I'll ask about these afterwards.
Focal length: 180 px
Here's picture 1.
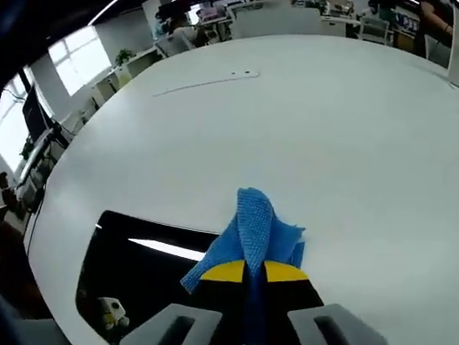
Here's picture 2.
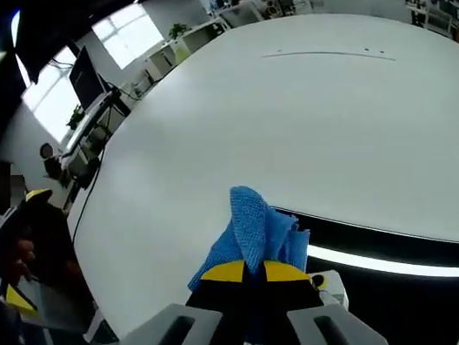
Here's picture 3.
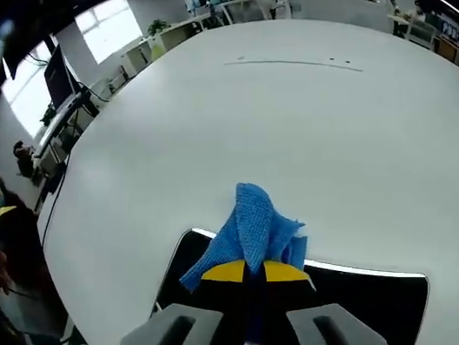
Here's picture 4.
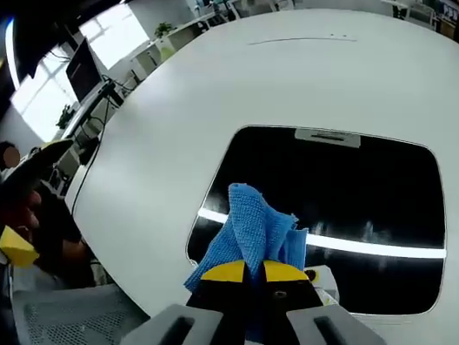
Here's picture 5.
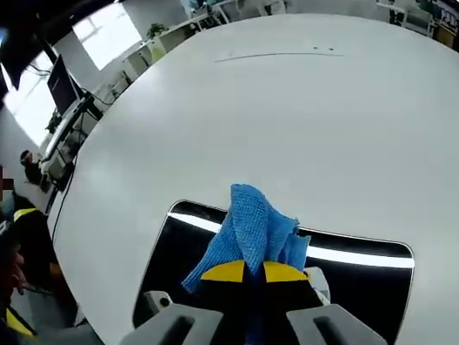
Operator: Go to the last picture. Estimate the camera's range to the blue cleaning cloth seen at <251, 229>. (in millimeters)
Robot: 108mm.
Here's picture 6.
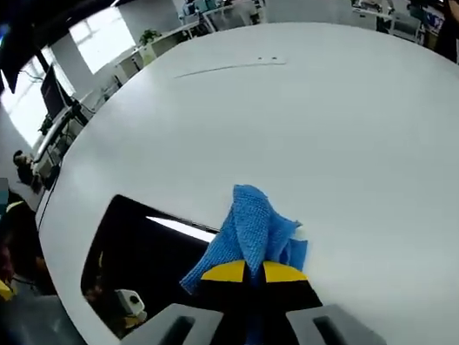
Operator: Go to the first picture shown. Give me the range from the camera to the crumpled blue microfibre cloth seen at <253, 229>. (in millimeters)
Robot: 109mm.
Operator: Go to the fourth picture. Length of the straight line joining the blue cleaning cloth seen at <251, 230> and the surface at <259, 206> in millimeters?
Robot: 17mm.
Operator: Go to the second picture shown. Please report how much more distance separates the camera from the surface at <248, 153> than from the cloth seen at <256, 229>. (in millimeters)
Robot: 97mm.
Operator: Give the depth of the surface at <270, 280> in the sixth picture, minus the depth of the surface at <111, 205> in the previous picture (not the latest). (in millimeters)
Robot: -155mm.
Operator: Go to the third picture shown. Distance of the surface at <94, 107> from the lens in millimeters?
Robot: 637mm.
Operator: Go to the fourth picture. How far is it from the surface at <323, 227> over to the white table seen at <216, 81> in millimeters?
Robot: 316mm.
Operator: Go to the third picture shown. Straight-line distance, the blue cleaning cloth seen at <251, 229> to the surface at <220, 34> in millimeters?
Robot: 813mm.
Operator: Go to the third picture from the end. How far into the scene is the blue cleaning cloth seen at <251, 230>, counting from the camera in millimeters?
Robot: 106mm.
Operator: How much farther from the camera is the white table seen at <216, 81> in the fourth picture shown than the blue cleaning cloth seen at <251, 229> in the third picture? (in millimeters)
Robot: 219mm.
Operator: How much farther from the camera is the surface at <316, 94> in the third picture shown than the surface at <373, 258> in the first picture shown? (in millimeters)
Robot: 125mm.
